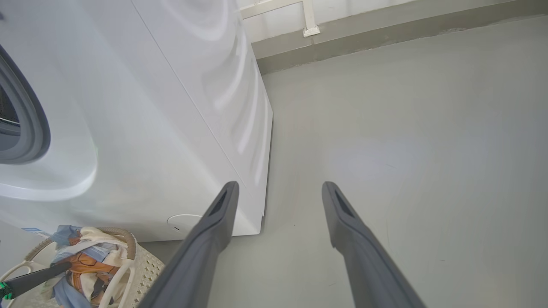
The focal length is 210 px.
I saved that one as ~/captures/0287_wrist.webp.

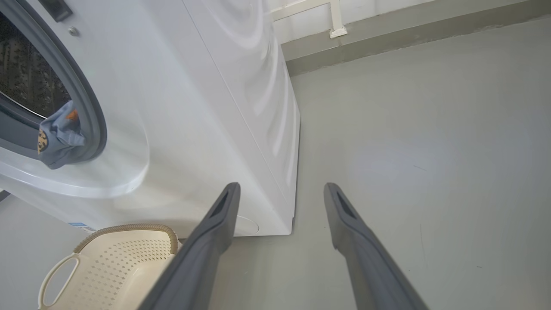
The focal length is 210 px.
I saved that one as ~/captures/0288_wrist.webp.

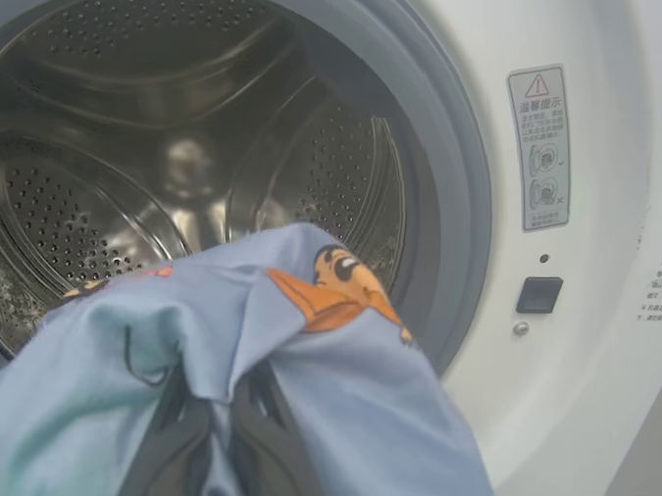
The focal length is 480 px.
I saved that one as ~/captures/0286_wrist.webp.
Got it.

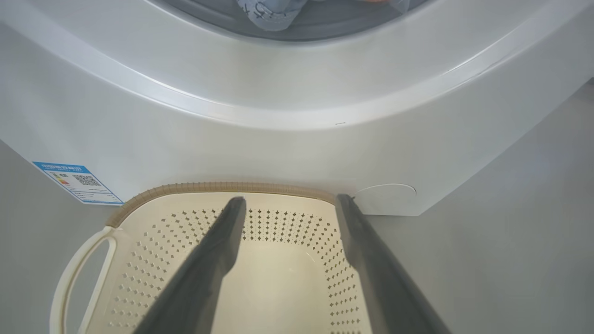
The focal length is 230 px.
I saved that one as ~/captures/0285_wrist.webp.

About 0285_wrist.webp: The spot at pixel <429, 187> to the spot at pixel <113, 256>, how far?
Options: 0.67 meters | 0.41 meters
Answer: 0.41 meters
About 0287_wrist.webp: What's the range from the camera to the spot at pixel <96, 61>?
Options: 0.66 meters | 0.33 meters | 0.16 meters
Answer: 0.16 meters
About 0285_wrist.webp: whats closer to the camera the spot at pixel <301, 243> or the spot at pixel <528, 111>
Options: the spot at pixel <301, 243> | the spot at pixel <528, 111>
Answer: the spot at pixel <528, 111>
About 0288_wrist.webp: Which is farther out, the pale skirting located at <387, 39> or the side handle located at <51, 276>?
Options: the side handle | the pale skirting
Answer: the pale skirting
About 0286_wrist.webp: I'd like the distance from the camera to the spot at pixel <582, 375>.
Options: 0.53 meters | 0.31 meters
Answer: 0.31 meters
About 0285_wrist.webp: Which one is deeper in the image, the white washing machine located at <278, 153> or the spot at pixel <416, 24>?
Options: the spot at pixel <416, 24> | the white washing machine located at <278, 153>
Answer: the white washing machine located at <278, 153>
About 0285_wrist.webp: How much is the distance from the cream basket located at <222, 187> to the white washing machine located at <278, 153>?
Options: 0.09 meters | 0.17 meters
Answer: 0.09 meters
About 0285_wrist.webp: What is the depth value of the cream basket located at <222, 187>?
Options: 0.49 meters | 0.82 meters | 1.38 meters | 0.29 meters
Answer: 0.29 meters
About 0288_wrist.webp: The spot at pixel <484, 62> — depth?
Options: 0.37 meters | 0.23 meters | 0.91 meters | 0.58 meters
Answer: 0.58 meters
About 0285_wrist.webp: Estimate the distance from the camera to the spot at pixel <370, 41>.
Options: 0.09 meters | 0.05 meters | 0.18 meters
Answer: 0.18 meters
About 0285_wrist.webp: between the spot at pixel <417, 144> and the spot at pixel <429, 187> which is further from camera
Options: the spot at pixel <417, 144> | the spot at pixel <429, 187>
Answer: the spot at pixel <429, 187>
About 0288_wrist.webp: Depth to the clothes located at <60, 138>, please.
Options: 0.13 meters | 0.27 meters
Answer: 0.27 meters
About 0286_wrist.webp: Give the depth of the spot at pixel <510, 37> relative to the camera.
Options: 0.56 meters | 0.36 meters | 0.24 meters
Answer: 0.24 meters
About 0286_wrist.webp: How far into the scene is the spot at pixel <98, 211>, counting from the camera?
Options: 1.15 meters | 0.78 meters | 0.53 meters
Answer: 0.53 meters
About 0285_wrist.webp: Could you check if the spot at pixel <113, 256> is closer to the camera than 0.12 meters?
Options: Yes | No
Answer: No
